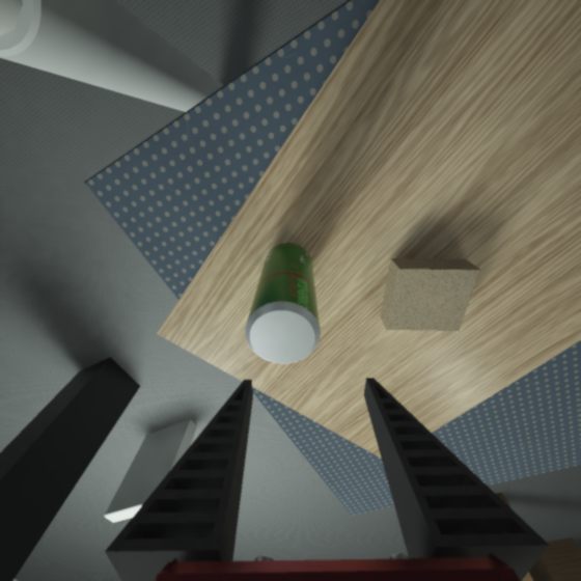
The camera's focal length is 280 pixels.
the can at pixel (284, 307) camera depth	182 millimeters
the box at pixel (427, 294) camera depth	291 millimeters
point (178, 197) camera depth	281 millimeters
